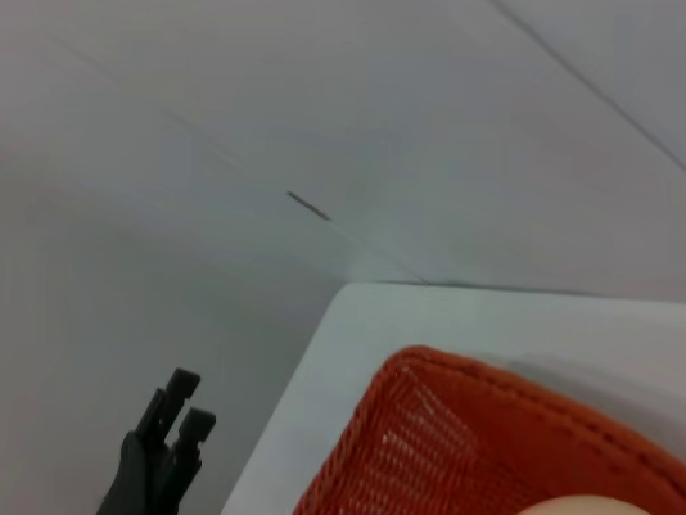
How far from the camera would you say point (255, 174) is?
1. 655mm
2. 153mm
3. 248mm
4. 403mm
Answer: 1
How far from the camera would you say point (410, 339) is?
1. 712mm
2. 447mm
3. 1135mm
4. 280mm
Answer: 1
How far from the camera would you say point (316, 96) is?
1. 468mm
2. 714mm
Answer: 1
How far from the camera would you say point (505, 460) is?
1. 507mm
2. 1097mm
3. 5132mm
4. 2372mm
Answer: 1
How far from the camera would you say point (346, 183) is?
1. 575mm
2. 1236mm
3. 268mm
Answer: 1
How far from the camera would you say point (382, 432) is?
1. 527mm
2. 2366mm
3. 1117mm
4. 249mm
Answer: 1
